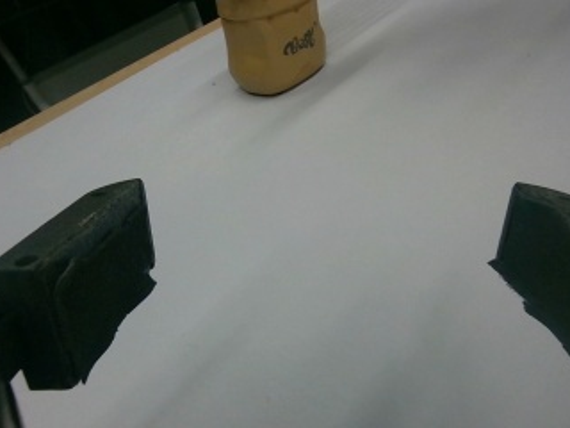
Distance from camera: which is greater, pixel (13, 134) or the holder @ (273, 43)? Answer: pixel (13, 134)
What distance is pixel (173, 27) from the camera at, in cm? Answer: 179.3 centimetres
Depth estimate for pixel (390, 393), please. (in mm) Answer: 136 millimetres
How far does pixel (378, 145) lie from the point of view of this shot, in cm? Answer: 24.0 centimetres
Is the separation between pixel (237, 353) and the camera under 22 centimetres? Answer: yes
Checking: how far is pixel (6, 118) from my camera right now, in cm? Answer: 141.8 centimetres
